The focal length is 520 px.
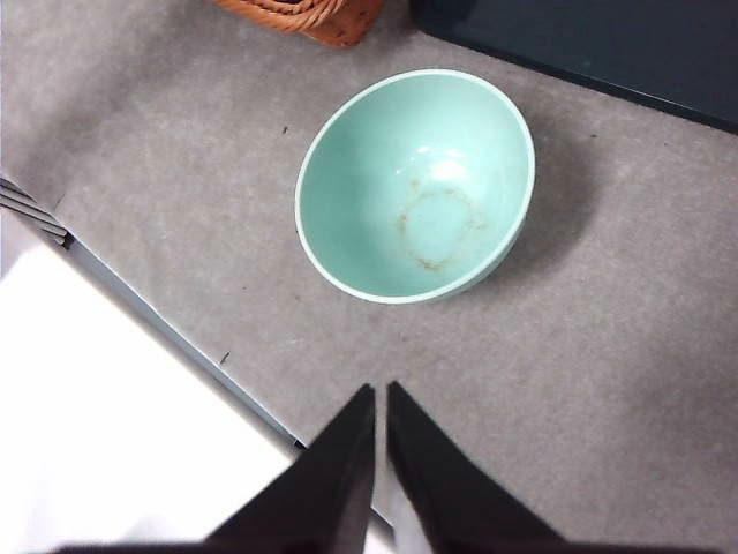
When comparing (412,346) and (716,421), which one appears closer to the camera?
(716,421)

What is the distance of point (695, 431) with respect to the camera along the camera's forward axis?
0.738 feet

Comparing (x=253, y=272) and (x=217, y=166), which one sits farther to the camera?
(x=217, y=166)

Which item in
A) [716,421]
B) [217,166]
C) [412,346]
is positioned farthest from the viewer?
[217,166]

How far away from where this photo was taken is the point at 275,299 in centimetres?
32.3

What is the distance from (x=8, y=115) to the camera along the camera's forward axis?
19.03 inches

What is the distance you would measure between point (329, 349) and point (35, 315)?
0.828ft

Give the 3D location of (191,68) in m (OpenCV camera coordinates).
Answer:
(-0.145, -0.161, 0.408)

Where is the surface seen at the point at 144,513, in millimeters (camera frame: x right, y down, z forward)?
(-141, 144, 316)

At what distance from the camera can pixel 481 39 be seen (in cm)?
31.3

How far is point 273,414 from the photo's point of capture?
0.991ft

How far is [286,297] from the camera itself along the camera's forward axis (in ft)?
1.052

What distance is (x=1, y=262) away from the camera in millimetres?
429

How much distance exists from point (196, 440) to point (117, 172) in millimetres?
223

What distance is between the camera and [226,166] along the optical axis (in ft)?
1.205

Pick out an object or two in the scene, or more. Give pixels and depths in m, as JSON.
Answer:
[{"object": "bowl", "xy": [418, 185], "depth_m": 0.303}, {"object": "desk", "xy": [599, 381], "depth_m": 0.244}]

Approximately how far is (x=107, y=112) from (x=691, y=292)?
17.21 inches

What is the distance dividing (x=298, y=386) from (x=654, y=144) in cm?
23.0
